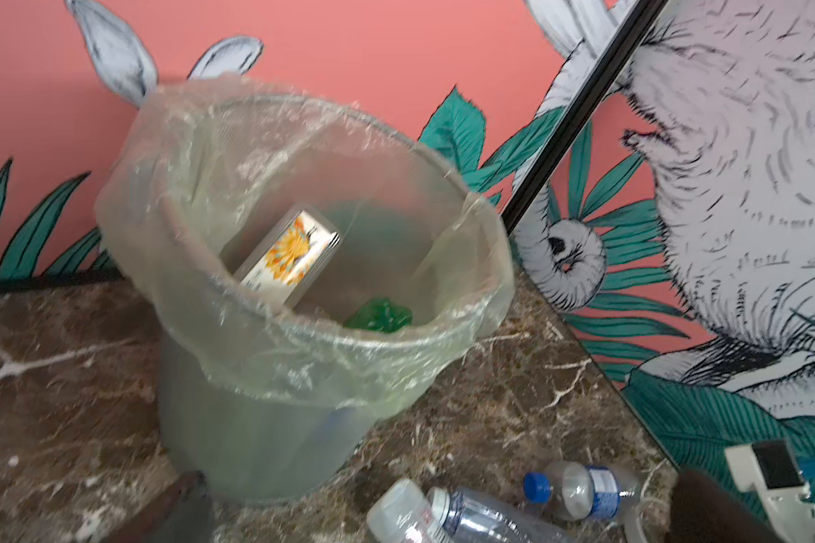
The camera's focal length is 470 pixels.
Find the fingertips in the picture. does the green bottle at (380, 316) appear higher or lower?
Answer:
Higher
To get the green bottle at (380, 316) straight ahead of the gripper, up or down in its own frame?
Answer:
down
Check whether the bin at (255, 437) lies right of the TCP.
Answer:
No
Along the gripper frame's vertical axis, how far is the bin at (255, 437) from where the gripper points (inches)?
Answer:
8.2 down
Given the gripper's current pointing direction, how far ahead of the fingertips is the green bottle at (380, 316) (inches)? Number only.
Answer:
11.9
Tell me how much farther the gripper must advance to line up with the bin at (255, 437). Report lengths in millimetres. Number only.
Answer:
193
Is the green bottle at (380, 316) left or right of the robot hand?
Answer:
left
